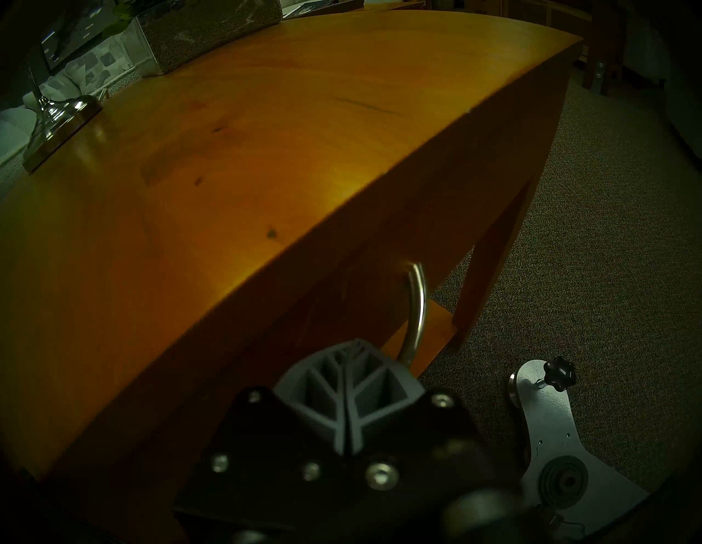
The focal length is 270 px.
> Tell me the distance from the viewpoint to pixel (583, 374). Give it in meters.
0.530
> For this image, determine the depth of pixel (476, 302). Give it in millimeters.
445
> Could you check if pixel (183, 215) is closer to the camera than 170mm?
yes
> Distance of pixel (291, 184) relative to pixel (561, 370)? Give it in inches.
20.8
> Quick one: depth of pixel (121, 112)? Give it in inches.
7.7
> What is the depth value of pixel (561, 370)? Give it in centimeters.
39.6
